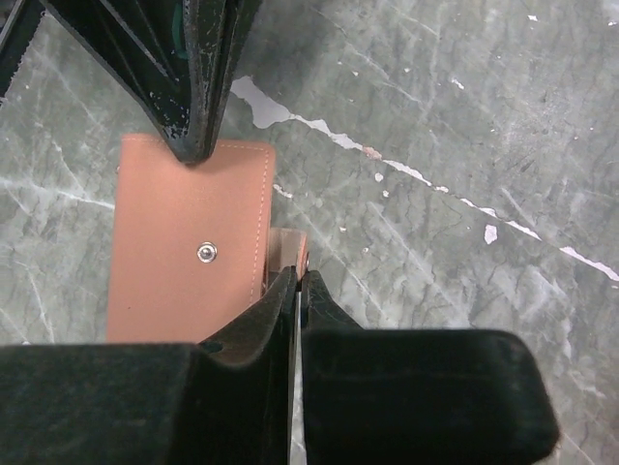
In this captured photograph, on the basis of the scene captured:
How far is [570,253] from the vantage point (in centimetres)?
18.0

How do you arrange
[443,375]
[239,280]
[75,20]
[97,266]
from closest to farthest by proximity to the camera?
[443,375] < [75,20] < [239,280] < [97,266]

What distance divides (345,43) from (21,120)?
17.3cm

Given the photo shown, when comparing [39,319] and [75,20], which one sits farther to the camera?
[39,319]

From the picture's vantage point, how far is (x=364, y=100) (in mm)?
186

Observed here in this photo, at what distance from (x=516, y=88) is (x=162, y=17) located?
0.517 feet

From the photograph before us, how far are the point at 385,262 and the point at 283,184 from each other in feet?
0.20

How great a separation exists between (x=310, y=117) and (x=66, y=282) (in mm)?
152

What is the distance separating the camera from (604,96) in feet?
0.59

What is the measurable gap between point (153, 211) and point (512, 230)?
168 mm

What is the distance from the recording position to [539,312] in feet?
0.59

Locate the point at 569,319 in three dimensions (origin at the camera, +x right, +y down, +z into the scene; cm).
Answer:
(12.1, 4.3, 18.0)

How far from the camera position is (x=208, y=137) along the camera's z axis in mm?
155

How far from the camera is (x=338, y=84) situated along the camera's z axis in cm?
18.7

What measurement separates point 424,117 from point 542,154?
59mm

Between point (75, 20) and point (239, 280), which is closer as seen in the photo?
point (75, 20)

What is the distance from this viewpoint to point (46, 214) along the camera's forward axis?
19.6cm

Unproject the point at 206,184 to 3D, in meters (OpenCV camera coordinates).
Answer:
(-0.050, -0.020, 0.171)

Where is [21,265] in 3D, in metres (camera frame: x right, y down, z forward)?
(-0.155, 0.019, 0.197)

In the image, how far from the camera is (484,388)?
37 millimetres

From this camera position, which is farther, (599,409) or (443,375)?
(599,409)

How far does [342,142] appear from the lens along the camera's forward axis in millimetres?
187

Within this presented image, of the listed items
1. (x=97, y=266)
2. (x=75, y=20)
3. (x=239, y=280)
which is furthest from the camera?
(x=97, y=266)
